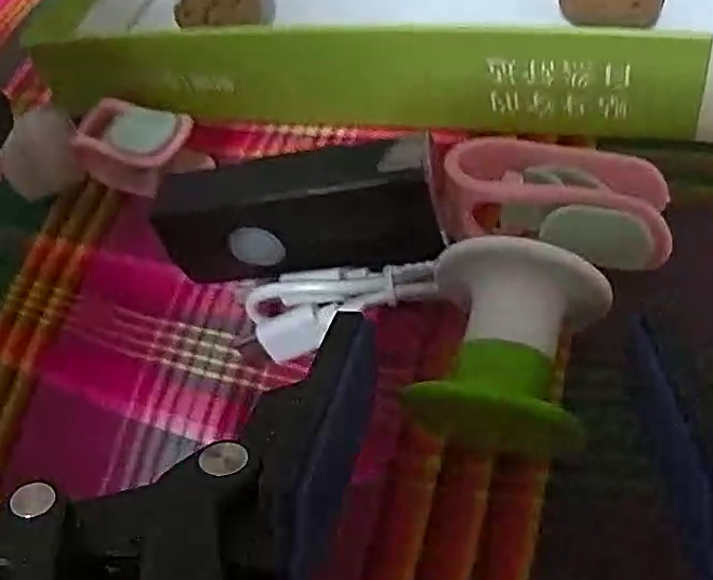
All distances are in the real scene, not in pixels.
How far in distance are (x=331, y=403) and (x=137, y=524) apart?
0.034m

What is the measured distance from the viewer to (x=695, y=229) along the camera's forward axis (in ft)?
0.445

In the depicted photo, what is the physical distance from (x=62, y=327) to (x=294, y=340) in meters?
0.075

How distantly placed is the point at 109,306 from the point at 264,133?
0.215 feet

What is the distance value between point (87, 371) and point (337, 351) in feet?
0.281

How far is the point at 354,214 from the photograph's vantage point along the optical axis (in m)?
0.137

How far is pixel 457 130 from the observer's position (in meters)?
0.167

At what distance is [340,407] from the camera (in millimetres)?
99

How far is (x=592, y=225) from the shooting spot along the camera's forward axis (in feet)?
0.403

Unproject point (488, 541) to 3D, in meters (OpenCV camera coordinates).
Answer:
(0.022, 0.048, 0.118)

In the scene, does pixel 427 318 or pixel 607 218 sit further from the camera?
pixel 427 318

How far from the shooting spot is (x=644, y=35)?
12.2 centimetres

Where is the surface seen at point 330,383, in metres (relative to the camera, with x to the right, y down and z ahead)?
(-0.004, 0.014, 0.102)

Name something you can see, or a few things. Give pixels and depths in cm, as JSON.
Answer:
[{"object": "green box", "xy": [393, 87], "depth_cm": 15.8}]

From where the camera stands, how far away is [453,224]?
138mm

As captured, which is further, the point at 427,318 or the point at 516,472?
the point at 427,318

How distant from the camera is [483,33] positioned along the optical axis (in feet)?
0.441

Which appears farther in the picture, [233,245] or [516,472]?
[233,245]
